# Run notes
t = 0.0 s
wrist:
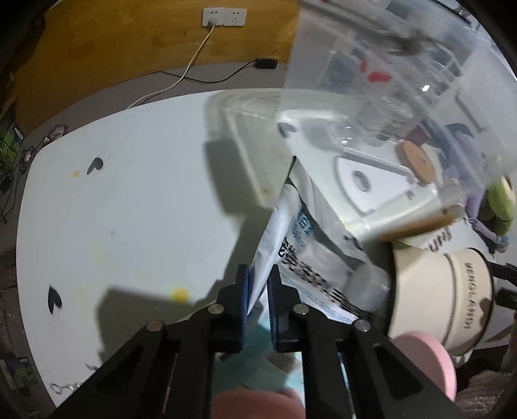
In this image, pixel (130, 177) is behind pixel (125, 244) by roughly 1.0 inches.
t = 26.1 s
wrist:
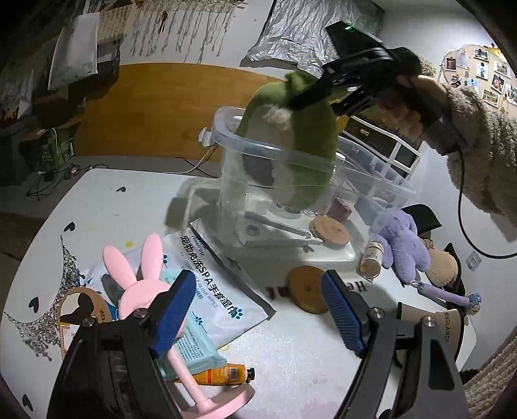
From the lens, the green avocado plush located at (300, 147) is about 8.5 inches away.
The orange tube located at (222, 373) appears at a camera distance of 6.8 inches.
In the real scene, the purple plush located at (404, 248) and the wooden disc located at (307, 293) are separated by 12.5 inches, point to point.
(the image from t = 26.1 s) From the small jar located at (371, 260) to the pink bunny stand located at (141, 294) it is 16.0 inches.
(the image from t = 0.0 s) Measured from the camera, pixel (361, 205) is 8.6 inches away.
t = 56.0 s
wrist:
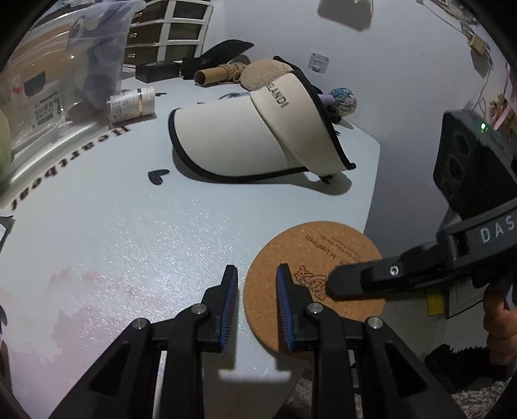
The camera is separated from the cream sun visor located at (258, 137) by 7.5 inches.
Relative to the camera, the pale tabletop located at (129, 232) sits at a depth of 5.7 inches.
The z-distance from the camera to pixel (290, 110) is 7.0 inches.
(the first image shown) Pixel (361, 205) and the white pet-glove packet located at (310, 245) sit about 4.5 inches from each other.
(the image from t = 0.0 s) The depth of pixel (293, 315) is 2.9 inches.
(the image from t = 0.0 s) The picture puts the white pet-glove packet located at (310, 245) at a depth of 5.9 inches.
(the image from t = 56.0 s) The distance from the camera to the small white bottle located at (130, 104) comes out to 8.4 inches.
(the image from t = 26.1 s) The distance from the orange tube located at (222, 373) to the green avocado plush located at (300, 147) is 10.9 inches.
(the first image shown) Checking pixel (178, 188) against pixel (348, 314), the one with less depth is pixel (348, 314).
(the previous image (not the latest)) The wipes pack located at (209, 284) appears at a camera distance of 10.6 inches.
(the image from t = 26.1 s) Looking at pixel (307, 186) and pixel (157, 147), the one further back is pixel (157, 147).
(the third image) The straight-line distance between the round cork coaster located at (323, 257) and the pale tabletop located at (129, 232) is 6.1 inches.
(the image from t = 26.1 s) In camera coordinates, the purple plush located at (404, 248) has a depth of 16.1 inches.
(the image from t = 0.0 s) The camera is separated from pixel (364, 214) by 8.5 inches.
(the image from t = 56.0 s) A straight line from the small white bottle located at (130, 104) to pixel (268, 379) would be 14.2 inches long.
